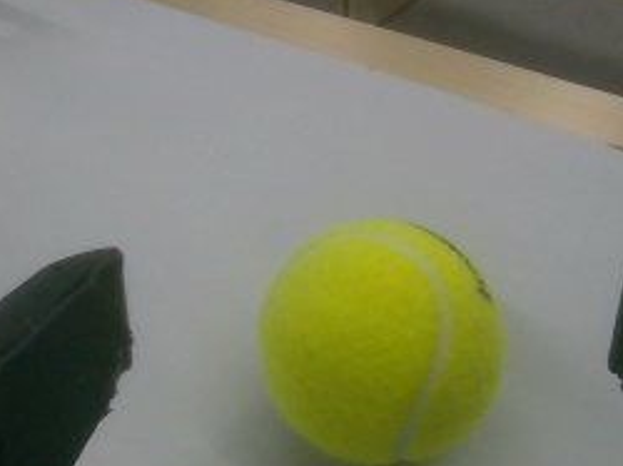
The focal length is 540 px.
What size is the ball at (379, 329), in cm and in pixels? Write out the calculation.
True size ~ 6.2 cm
Edge pixels: (364, 221), (399, 463)
Size in the image = sqrt((399 - 364)**2 + (463 - 221)**2) = 245 px
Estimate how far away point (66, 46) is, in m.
0.34
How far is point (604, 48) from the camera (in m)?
1.89
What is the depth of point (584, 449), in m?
0.17
